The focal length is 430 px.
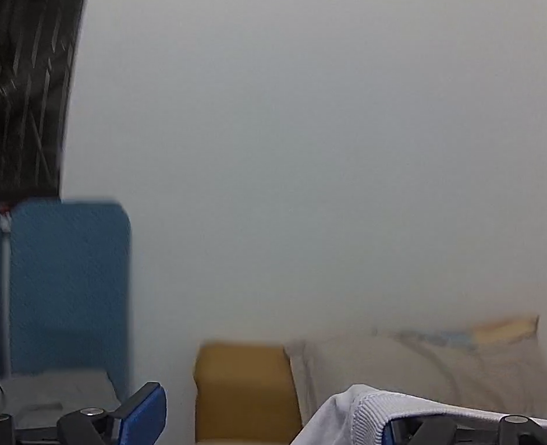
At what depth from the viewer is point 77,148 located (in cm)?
112.0

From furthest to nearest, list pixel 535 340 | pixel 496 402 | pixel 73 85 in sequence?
pixel 73 85, pixel 535 340, pixel 496 402

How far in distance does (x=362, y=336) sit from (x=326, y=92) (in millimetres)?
614

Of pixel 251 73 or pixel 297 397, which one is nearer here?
pixel 297 397

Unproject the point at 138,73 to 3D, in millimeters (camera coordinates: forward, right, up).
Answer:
(1111, -363, 421)

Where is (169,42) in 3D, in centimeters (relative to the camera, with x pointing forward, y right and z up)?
(110.7, -28.0, 50.4)

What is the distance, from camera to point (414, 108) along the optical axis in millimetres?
1083

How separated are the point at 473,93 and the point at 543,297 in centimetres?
60.8

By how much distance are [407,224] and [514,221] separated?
1.061 feet

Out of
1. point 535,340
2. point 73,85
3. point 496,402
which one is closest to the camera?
point 496,402

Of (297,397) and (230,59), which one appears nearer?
(297,397)

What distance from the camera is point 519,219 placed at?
3.511 feet

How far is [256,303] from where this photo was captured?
108.7 centimetres

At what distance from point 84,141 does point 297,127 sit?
0.584 m

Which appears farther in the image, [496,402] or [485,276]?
[485,276]

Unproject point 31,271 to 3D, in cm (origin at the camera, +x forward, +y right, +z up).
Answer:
(105.3, -66.0, -11.7)

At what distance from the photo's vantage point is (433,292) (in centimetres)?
107.2

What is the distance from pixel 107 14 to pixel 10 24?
0.461 metres

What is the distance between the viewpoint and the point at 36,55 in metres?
1.191

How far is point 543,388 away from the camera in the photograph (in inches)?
34.99

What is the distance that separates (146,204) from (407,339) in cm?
73.6

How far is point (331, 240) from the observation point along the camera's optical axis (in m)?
1.083

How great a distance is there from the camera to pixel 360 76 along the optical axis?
1088 millimetres
